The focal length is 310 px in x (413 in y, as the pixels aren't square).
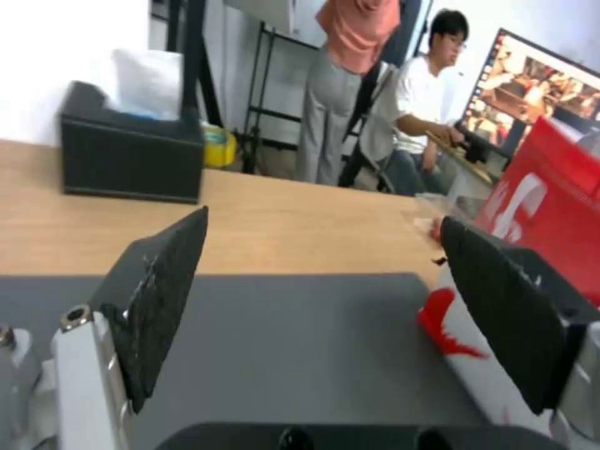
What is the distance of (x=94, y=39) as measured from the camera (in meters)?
0.49

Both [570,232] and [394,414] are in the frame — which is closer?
[570,232]

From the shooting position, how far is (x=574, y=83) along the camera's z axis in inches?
50.11

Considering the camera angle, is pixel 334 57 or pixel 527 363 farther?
pixel 334 57

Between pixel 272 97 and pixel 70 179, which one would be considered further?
pixel 272 97

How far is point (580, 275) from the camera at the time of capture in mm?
276

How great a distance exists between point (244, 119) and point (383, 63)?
1279 millimetres

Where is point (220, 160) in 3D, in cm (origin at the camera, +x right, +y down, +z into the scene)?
(-23.7, -14.4, 90.4)

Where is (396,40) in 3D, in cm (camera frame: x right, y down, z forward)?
(72.2, -103.8, 225.4)

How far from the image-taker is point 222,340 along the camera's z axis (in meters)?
0.37

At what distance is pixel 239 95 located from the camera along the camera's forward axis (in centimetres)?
272.5

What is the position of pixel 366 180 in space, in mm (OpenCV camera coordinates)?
(634, -321, 2891)

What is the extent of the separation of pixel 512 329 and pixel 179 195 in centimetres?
51.7

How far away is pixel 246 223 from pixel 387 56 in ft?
6.99

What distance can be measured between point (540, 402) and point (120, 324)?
11.3 cm

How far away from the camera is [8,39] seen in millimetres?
454

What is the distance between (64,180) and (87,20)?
0.20 m

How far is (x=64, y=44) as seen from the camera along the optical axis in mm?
480

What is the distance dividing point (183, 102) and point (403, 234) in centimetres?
57.6

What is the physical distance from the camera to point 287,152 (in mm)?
3090

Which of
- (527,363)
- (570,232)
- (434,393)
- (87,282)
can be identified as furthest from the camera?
(434,393)

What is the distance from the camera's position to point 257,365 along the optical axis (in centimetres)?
36.3

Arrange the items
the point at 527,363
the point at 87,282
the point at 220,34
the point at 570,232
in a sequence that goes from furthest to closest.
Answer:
the point at 220,34
the point at 87,282
the point at 570,232
the point at 527,363
